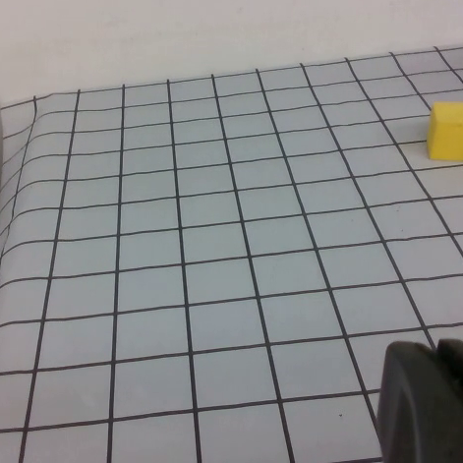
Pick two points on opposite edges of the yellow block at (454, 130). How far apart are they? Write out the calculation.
Actual span ≈ 5.3 cm
Endpoints: (453, 160), (456, 102)
Span in pixels = √((456 - 453)² + (160 - 102)²) = 58 px
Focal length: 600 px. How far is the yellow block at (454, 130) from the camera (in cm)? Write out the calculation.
Depth = focal length · actual span / span in pixels = 600 · 5.3 / 58 = 54.8 cm
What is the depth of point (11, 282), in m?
0.457
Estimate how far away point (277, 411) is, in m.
0.358
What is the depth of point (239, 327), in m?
0.410
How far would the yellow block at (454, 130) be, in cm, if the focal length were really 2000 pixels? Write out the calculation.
Depth = focal length · actual span / span in pixels = 2000 · 5.3 / 58 = 182.8 cm
